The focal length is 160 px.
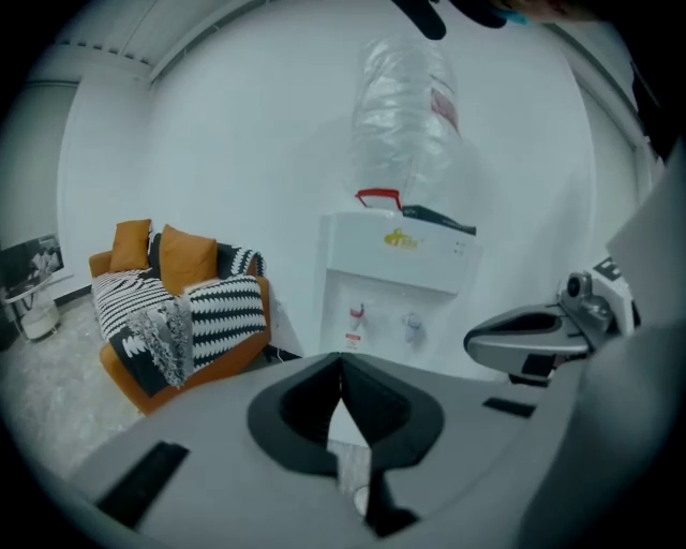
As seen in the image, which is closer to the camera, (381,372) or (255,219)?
(381,372)

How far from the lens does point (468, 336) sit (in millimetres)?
124

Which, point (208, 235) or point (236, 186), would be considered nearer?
point (236, 186)

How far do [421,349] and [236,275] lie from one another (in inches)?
30.10

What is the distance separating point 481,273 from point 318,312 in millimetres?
507

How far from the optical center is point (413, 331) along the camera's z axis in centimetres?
27.2

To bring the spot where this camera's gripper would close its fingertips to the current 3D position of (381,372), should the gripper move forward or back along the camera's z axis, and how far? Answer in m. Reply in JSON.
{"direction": "back", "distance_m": 0.036}

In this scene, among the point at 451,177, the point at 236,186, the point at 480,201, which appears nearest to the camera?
the point at 451,177

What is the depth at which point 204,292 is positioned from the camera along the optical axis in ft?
1.416

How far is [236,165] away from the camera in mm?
616

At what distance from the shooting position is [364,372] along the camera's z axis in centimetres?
7.7

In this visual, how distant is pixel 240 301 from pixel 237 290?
0.046m

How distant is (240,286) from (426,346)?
2.069 ft

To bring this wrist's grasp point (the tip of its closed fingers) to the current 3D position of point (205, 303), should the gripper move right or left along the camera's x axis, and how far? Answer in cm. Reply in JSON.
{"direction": "left", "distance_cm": 42.9}

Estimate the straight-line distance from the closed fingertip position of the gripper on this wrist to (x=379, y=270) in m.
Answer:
0.181

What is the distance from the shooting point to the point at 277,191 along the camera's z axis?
0.612 m

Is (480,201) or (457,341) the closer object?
(457,341)

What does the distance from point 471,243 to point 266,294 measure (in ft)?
2.561

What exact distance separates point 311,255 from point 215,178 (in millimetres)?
699

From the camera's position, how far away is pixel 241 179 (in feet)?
2.065

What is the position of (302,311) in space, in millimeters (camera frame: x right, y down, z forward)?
(-183, 171, 712)

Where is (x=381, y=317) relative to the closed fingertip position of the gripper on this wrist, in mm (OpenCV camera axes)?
(73, 41, 224)

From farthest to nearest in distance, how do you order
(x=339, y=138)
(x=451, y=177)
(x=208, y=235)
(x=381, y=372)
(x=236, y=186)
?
(x=208, y=235) > (x=236, y=186) > (x=339, y=138) > (x=451, y=177) > (x=381, y=372)

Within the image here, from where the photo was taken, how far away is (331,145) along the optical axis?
0.518 metres

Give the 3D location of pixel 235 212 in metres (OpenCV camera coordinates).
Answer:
(-0.528, -0.299, 0.679)

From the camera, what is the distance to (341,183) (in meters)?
0.550

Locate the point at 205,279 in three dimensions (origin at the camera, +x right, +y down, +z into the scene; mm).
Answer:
(-619, 25, 598)
